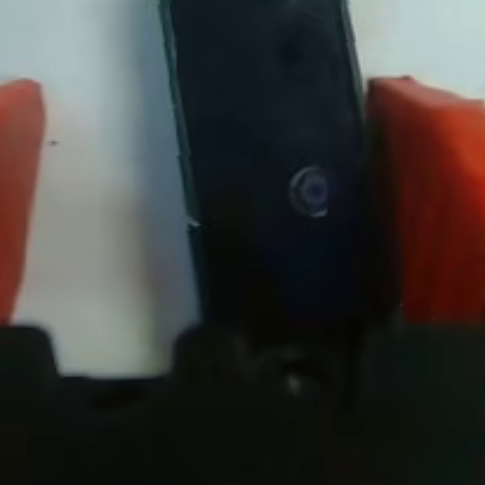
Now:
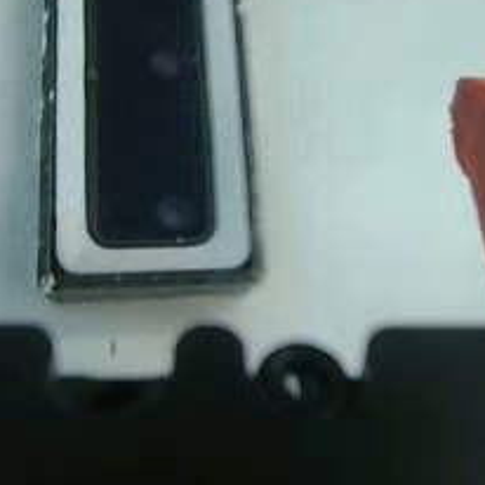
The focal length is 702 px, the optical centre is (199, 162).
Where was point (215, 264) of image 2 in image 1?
out of view
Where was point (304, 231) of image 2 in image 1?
out of view
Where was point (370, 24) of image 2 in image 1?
out of view
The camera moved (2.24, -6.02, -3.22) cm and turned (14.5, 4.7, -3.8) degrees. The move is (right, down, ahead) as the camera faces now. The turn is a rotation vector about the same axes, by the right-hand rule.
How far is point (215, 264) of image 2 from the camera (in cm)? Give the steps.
In image 1: out of view, so can't triangulate
Estimated depth ≈ 15.0 cm
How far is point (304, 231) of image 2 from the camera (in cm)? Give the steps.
In image 1: out of view, so can't triangulate
Estimated depth ≈ 17.7 cm
